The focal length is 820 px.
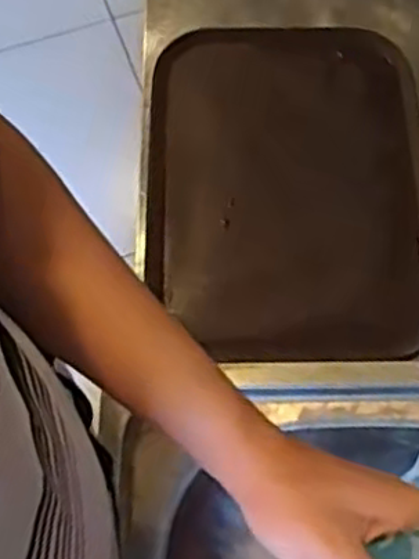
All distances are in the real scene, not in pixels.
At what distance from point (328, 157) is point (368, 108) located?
0.078 m

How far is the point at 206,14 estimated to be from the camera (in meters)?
1.020

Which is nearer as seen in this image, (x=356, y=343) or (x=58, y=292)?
(x=58, y=292)

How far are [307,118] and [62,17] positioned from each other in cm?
114.8

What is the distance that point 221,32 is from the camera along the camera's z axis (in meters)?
0.943

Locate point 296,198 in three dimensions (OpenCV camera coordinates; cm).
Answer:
(9.5, -8.9, 88.8)

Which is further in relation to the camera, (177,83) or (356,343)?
(177,83)

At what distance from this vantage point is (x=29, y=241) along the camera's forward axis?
1.621ft

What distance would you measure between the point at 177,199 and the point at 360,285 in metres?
0.215

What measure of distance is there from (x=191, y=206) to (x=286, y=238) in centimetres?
10.9

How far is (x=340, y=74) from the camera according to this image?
3.043 feet

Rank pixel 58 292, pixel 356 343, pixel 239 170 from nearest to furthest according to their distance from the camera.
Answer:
pixel 58 292, pixel 356 343, pixel 239 170

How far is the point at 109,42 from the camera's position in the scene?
6.070 ft

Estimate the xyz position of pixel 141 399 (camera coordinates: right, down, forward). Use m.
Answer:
(-0.039, 0.067, 0.495)

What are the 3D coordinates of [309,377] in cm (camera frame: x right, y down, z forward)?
(9.4, 8.8, 79.4)

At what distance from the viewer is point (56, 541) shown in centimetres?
39.7

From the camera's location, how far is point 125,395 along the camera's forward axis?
19.66 inches

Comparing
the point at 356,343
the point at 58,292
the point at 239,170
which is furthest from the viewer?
the point at 239,170

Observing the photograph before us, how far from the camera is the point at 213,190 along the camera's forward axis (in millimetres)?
887

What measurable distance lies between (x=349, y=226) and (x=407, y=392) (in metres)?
0.185

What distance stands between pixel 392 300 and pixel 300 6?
41.2 cm

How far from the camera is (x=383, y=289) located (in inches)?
33.09

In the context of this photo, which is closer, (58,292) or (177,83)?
(58,292)
